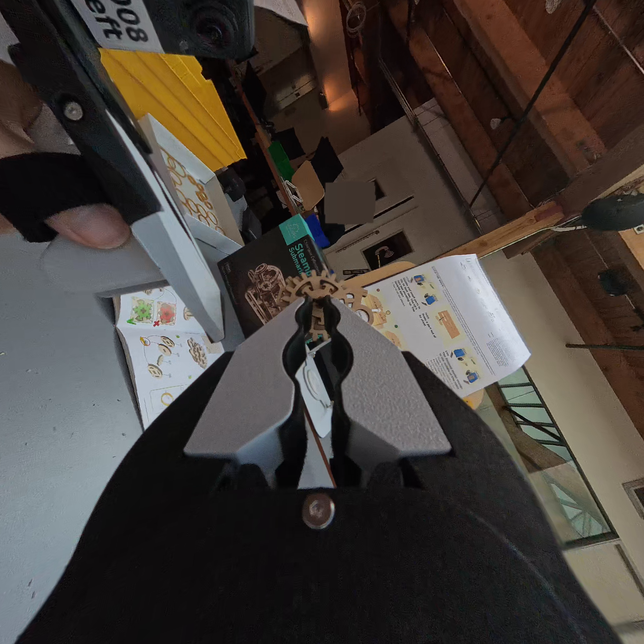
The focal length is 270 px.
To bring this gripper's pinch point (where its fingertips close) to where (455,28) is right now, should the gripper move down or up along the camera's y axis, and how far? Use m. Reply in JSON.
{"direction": "up", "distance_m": 3.852}

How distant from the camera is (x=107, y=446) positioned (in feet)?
0.658

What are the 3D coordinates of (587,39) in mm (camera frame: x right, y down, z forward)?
(2222, -2365, 2259)

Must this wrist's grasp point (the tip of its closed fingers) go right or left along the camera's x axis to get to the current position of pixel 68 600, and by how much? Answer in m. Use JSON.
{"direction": "left", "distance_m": 0.039}

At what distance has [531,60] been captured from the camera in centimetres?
268.4

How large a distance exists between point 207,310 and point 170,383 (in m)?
0.185

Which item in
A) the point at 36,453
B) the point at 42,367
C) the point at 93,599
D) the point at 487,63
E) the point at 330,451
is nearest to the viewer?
the point at 93,599

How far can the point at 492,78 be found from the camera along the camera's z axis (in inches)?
131.67

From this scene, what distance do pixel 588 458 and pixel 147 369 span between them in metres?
5.003

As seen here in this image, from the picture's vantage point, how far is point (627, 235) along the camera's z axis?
7.886 ft

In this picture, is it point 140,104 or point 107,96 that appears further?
point 140,104

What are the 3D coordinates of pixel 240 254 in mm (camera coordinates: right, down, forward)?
(-141, -117, 469)

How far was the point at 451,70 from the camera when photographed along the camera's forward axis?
399.0cm

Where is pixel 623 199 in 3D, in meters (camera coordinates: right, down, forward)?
(2.353, -0.956, 2.107)

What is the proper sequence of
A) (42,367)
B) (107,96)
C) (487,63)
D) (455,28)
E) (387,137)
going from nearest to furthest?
(107,96), (42,367), (487,63), (455,28), (387,137)

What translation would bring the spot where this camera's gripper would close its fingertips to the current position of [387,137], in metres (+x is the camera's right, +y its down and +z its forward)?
(1.198, -3.379, 4.801)

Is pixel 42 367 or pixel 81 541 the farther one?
pixel 42 367

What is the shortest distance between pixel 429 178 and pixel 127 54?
5.290 metres

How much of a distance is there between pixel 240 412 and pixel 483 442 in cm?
6.2

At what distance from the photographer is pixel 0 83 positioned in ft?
0.344

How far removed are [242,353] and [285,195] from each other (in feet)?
7.009

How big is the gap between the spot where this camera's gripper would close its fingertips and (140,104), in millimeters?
505

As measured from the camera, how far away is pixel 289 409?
0.243ft

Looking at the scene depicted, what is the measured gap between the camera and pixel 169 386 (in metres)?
0.272

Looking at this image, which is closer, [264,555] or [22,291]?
[264,555]

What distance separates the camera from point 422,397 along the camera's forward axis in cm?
7.8

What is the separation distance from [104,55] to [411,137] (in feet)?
18.666
